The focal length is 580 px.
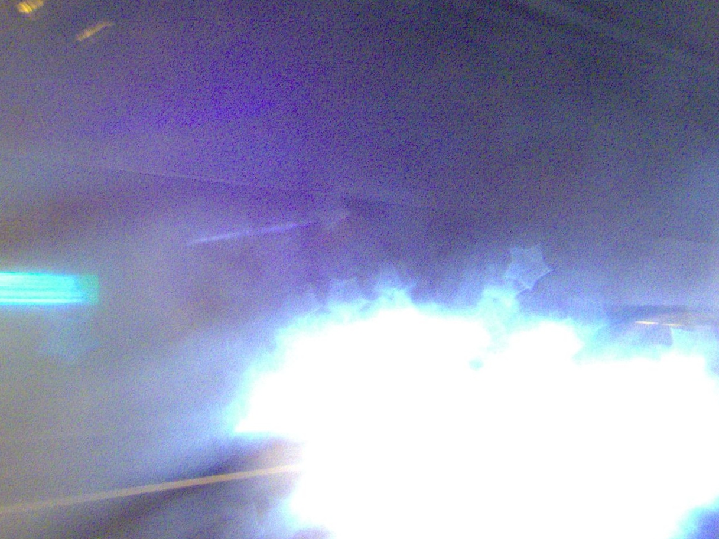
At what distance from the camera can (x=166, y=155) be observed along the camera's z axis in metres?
6.13

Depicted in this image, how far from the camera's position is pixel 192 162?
20.6 ft

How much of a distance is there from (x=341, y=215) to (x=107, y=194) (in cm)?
278

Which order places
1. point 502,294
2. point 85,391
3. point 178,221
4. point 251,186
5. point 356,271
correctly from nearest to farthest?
point 85,391
point 178,221
point 251,186
point 356,271
point 502,294

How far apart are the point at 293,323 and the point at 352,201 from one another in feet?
5.48

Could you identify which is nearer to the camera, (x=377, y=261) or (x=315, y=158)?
(x=315, y=158)

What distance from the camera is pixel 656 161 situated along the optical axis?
10.6 m

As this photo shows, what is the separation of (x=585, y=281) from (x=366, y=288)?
4.45 metres

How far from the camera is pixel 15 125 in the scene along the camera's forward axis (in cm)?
534

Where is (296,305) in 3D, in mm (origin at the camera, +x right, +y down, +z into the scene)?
(-767, 418, 6989)

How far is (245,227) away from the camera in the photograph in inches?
263

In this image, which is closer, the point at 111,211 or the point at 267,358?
the point at 111,211

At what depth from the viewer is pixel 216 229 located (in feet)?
21.2

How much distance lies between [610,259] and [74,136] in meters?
8.66

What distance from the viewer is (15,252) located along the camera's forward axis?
5.41 meters

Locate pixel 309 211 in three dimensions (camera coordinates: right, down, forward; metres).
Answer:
(-0.61, -0.67, 7.11)

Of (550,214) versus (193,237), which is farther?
(550,214)

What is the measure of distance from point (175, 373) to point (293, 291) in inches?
65.3

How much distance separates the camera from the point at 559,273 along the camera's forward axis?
9.60m

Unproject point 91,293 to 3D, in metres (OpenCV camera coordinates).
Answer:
(-2.70, 0.24, 5.76)

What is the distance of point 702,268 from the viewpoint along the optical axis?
12.0m

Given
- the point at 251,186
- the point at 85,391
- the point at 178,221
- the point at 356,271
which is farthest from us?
the point at 356,271

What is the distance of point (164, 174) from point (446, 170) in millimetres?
3859
